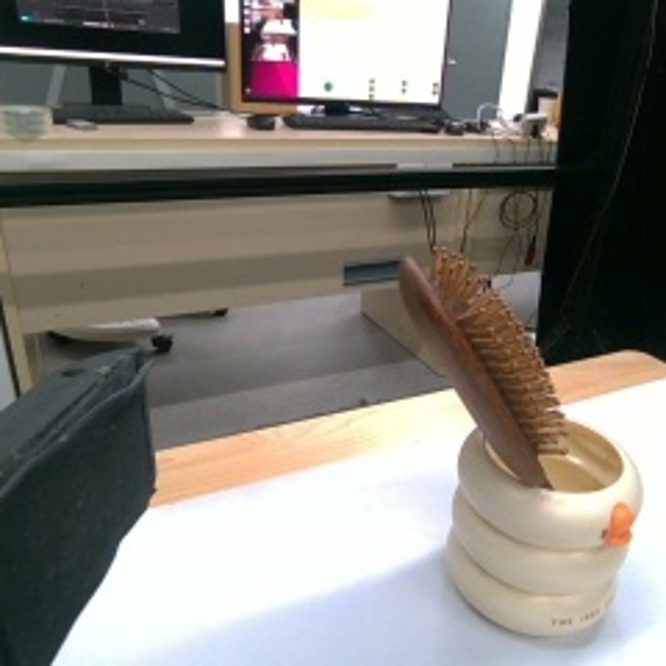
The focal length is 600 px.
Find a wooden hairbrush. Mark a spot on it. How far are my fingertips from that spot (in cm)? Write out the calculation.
Where the fingertips would meet: pixel (428, 367), depth: about 11.2 cm
Wooden hairbrush: pixel (467, 326), depth: about 26.4 cm
Forward = object depth - fingertip depth = 26.4 - 11.2 = 15.2 cm
Right of the fingertips: about 3.2 cm
Down from the fingertips: about -0.9 cm
Total distance = sqrt(forward^2 + right^2 + down^2) = sqrt(15.2^2 + 3.2^2 + (-0.9)^2) = 15.6 cm
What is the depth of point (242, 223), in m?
1.435
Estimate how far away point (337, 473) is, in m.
0.467
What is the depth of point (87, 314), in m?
1.368
